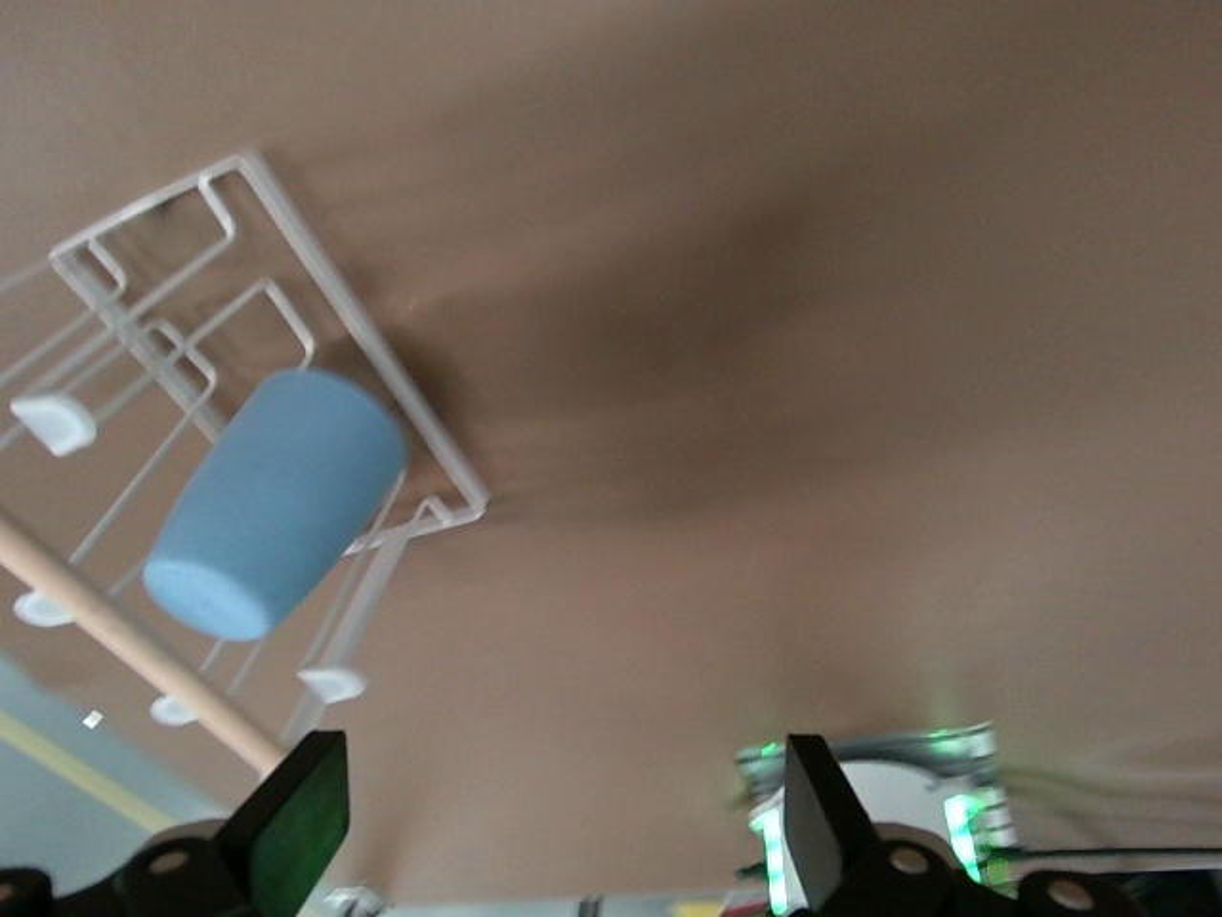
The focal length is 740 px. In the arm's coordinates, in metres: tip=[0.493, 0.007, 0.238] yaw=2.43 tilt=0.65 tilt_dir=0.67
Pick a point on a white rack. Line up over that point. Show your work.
White rack: pixel (365, 344)
Spot straight below the gripper: (661, 257)
Gap right in the picture ≈ -0.156 m
Gap up in the picture ≈ -0.054 m
Picture right, in the arm's axes = (cos(yaw), sin(yaw)) = (cos(2.43), sin(2.43)) = (-0.757, 0.653)
Picture up, in the arm's axes = (-sin(yaw), cos(yaw)) = (-0.653, -0.757)
Move = gap right * picture right + gap up * picture up = -0.156 * (-0.757, 0.653) + (-0.054) * (-0.653, -0.757) = (0.153, -0.061) m
Goal = tip + move = (0.493, 0.007) + (0.153, -0.061) = (0.646, -0.054) m
Length of the move = sqrt(0.153^2 + (-0.061)^2) = 0.165 m
Lined up before moving (within 0.02 m)? 0.165 >= 0.02, so no
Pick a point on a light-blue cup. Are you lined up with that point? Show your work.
Light-blue cup: pixel (279, 503)
Spot straight below the gripper: (661, 257)
Gap right in the picture ≈ -0.144 m
Gap up in the picture ≈ -0.053 m
Picture right, in the arm's axes = (cos(yaw), sin(yaw)) = (cos(2.43), sin(2.43)) = (-0.757, 0.653)
Picture up, in the arm's axes = (-sin(yaw), cos(yaw)) = (-0.653, -0.757)
Move = gap right * picture right + gap up * picture up = -0.144 * (-0.757, 0.653) + (-0.053) * (-0.653, -0.757) = (0.144, -0.054) m
Goal = tip + move = (0.493, 0.007) + (0.144, -0.054) = (0.637, -0.047) m
Length of the move = sqrt(0.144^2 + (-0.054)^2) = 0.154 m
Lined up (within 0.02 m)? 0.154 >= 0.02, so no
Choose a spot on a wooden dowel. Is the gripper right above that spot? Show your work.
Wooden dowel: pixel (136, 652)
Spot straight below the gripper: (661, 257)
Gap right in the picture ≈ -0.196 m
Gap up in the picture ≈ -0.093 m
Picture right, in the arm's axes = (cos(yaw), sin(yaw)) = (cos(2.43), sin(2.43)) = (-0.757, 0.653)
Picture up, in the arm's axes = (-sin(yaw), cos(yaw)) = (-0.653, -0.757)
Move = gap right * picture right + gap up * picture up = -0.196 * (-0.757, 0.653) + (-0.093) * (-0.653, -0.757) = (0.209, -0.058) m
Goal = tip + move = (0.493, 0.007) + (0.209, -0.058) = (0.702, -0.051) m
Length of the move = sqrt(0.209^2 + (-0.058)^2) = 0.217 m
Lined up (within 0.02 m)? 0.217 >= 0.02, so no
